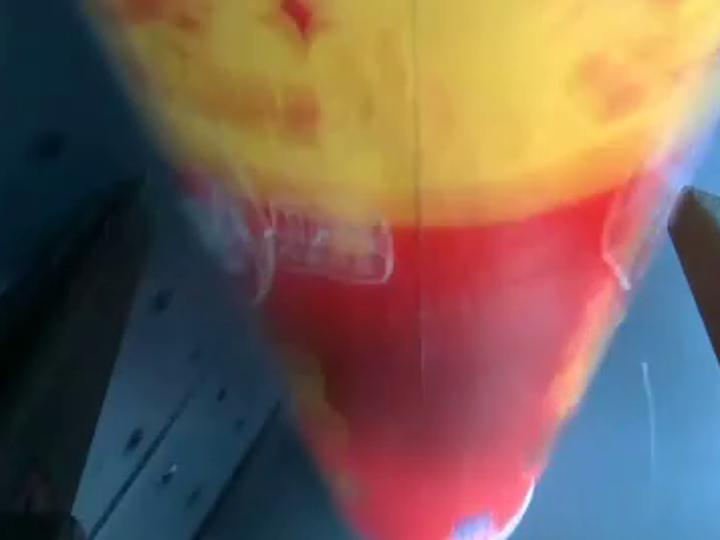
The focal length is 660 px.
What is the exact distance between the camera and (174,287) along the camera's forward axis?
0.468 feet

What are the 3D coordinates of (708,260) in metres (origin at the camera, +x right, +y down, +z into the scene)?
(0.060, -0.002, 0.112)

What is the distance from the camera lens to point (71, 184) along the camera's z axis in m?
0.107

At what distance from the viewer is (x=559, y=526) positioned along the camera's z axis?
20.3 centimetres

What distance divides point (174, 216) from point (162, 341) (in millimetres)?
30

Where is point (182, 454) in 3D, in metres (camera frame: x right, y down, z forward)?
(-0.046, 0.047, 0.171)

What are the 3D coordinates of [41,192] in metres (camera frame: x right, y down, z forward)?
(-0.050, -0.012, 0.102)

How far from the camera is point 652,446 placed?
21.6 cm

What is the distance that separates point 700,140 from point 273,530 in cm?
24.0

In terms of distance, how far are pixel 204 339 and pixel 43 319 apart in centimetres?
7.4

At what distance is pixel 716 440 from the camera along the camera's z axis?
0.215 meters

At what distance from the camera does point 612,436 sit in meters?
0.218

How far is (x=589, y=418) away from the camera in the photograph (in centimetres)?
22.2

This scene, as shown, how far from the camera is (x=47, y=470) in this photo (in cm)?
8.5

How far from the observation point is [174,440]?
165mm
